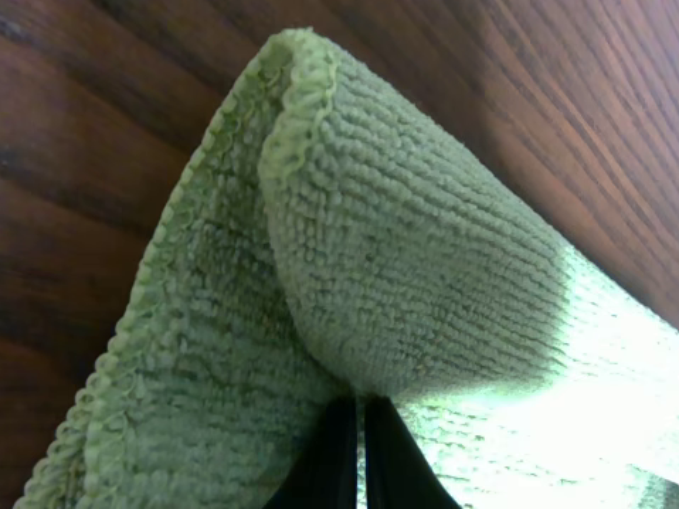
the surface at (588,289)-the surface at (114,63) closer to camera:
the surface at (114,63)
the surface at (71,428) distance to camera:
7 centimeters
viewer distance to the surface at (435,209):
8 centimeters
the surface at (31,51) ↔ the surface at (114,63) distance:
1 centimeter
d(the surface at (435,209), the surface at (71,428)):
7 centimeters
